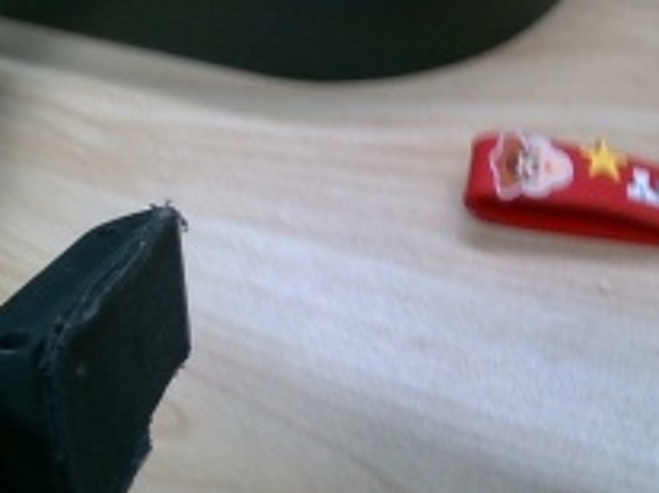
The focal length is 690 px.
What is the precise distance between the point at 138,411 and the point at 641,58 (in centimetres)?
16.2

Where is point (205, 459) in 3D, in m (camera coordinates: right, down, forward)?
(-0.023, 0.040, 0.135)

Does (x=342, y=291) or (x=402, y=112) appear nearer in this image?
(x=342, y=291)

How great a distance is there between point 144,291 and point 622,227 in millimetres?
108

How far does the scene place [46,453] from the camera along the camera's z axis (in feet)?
0.222

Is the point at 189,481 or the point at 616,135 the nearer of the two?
the point at 189,481

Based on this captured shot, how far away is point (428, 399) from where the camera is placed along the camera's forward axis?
0.136 m

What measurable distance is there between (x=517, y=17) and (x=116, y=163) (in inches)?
4.48

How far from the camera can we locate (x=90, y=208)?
0.174 meters

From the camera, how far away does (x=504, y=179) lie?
0.476 ft

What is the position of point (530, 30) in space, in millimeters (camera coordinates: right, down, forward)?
(58, -62, 193)

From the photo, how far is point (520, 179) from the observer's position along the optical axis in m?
0.145

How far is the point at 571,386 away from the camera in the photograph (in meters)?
0.133

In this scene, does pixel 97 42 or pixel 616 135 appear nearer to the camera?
pixel 616 135

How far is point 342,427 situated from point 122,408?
6.4 centimetres

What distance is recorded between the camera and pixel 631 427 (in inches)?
5.01

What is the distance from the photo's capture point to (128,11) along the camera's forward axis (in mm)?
194
